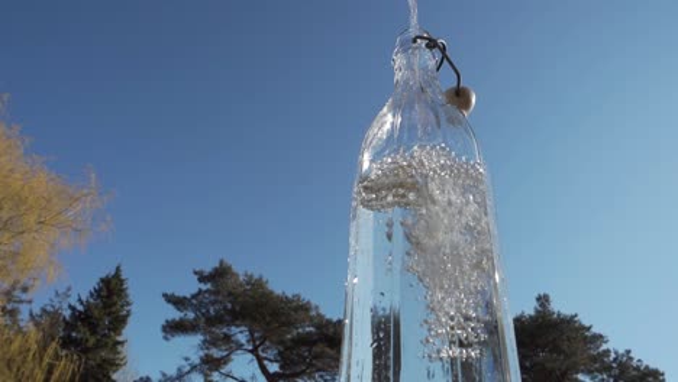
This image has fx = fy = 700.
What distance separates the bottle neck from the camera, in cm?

46.8 cm

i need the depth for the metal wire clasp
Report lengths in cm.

48.3 cm

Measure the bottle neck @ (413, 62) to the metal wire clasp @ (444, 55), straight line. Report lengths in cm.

2.9 cm

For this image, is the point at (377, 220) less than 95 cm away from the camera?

yes

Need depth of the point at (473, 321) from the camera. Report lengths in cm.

39.0 cm

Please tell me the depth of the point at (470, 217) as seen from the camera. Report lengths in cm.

41.6 cm

